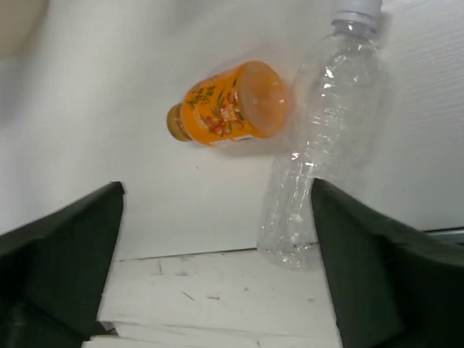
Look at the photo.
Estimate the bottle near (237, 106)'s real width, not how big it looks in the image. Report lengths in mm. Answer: About 57 millimetres.
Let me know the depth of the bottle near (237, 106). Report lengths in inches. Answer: About 10.2 inches.
